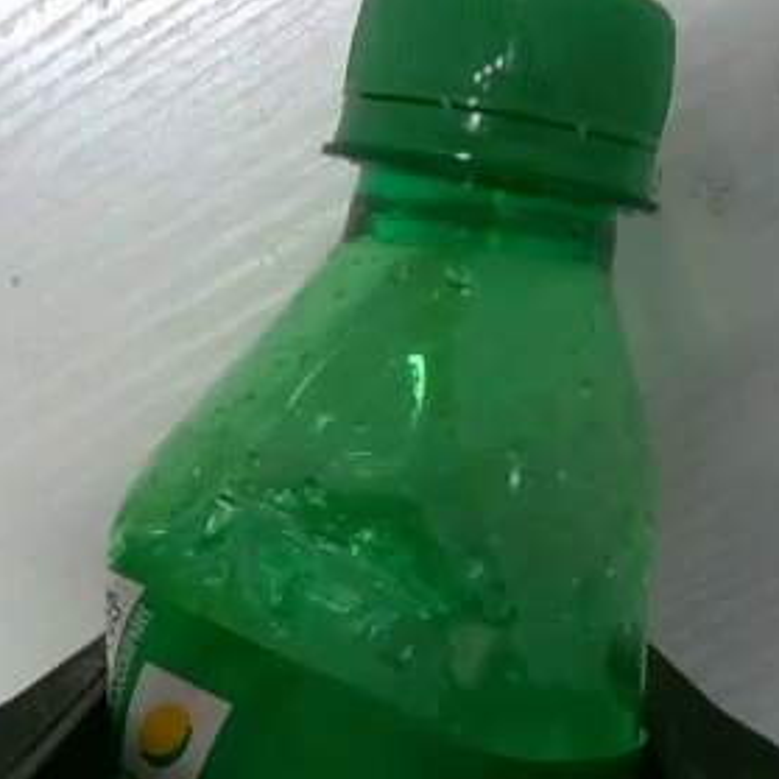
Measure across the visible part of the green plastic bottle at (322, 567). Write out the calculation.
Actual size ≈ 5.0 cm
Opposite edges: (109, 557), (647, 584)
Size in the image = sqrt((647 - 109)^2 + (584 - 557)^2) = 539 px
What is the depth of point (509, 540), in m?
0.09
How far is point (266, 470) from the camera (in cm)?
9.2
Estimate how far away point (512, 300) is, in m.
0.09
